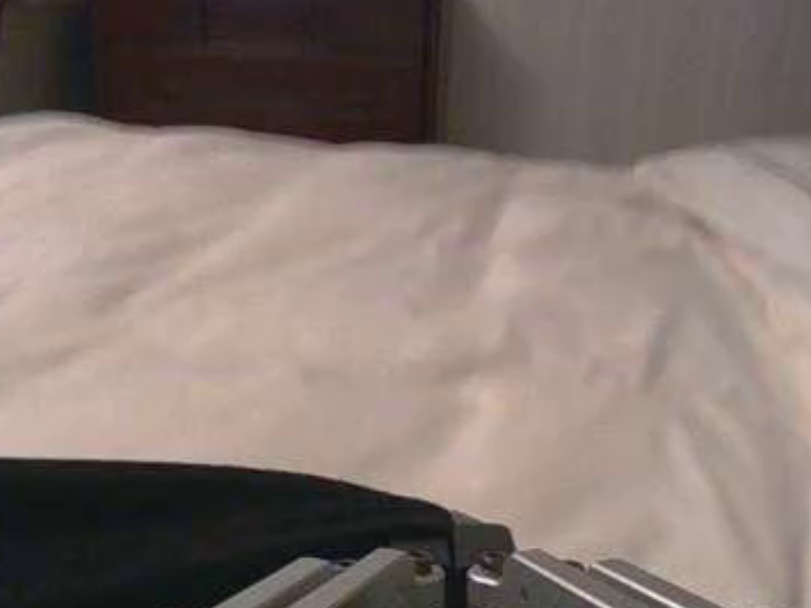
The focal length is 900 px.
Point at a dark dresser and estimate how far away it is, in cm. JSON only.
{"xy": [323, 53], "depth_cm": 281.1}
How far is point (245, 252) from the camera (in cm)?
86.1
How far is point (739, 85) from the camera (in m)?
3.150
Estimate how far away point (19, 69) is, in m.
2.832
